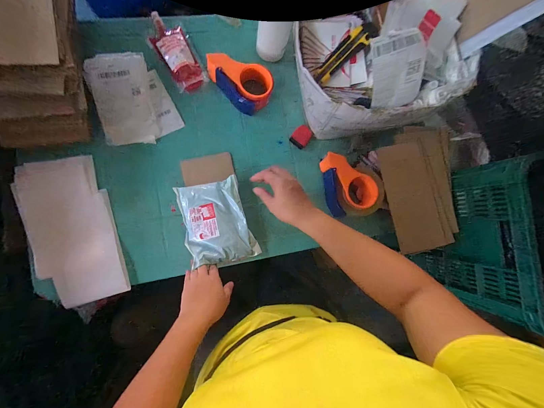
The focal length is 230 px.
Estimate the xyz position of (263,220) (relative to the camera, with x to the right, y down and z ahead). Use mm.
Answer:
(-19, 40, 562)

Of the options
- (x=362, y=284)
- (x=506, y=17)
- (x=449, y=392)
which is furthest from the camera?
(x=506, y=17)

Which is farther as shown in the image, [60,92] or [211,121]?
[211,121]

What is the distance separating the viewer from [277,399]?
18.5cm

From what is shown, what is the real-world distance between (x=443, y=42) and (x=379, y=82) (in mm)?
207

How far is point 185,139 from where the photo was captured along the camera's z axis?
21.81 inches

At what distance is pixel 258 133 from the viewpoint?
1.873ft

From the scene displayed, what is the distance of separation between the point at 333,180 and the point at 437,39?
0.365 m

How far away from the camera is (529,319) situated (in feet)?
1.528

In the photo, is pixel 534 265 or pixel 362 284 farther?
pixel 534 265

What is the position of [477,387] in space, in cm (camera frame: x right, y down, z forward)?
(14.3, 12.8, 16.3)

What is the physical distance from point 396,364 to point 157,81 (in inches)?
26.04

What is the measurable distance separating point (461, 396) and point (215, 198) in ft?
1.513

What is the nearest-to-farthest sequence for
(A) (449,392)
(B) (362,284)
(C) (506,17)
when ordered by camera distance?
(A) (449,392) < (B) (362,284) < (C) (506,17)

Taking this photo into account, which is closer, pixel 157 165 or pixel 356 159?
pixel 157 165

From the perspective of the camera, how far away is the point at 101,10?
782 mm

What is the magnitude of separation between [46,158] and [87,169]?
8.1 centimetres

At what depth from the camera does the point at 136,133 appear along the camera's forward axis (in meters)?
0.525

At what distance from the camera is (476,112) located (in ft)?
2.215

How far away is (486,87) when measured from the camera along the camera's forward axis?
0.650m

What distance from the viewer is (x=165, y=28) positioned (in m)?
0.549

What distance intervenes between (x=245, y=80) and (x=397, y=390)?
1.875ft

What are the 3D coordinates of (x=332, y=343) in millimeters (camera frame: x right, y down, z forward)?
(58, 133, 223)
